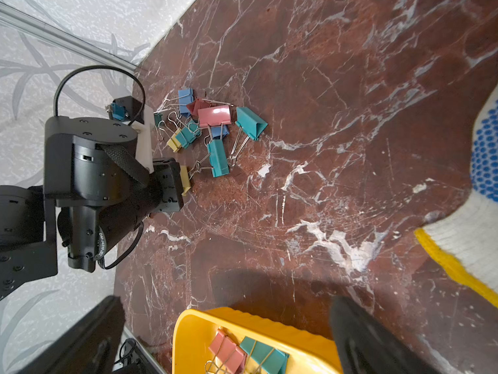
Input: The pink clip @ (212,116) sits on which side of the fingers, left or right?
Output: left
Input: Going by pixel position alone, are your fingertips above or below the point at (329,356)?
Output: above
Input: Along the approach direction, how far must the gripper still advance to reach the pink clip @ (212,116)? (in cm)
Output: 28.4
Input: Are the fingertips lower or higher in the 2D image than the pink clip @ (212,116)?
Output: lower
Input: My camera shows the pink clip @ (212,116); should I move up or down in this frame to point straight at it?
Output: up
